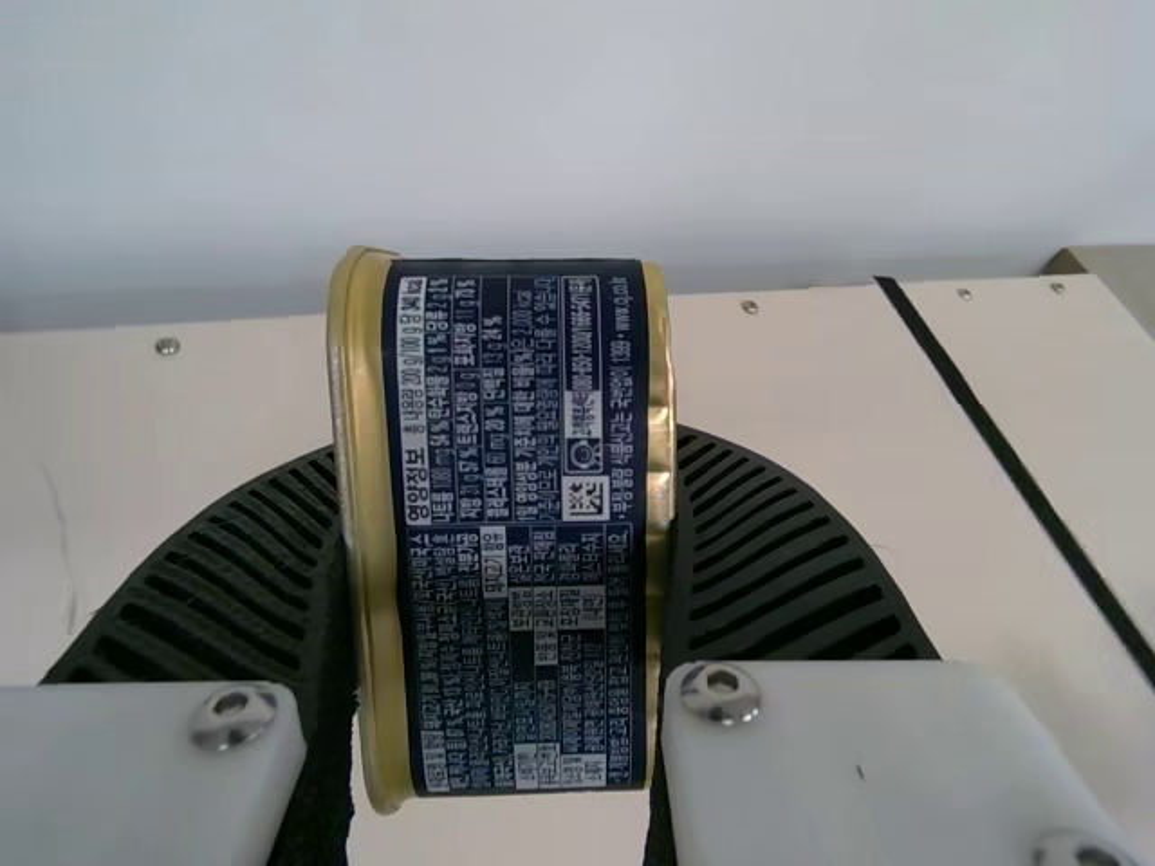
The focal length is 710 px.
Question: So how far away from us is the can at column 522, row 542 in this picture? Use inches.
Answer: 3.9in

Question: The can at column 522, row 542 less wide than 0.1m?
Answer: Yes

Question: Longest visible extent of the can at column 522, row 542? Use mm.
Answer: 80mm

